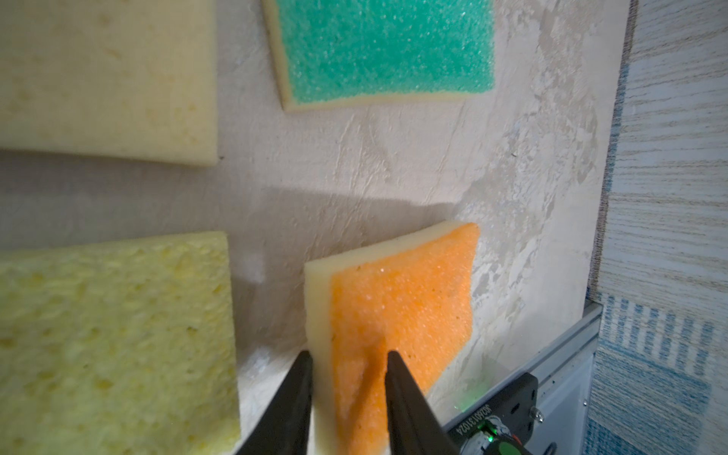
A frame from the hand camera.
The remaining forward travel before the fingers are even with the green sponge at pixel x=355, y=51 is 59 mm.
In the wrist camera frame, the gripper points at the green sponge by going up.
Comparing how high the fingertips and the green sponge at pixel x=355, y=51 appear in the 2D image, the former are lower.
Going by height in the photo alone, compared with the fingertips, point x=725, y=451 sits lower.
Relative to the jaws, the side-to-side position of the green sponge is 1 mm right.
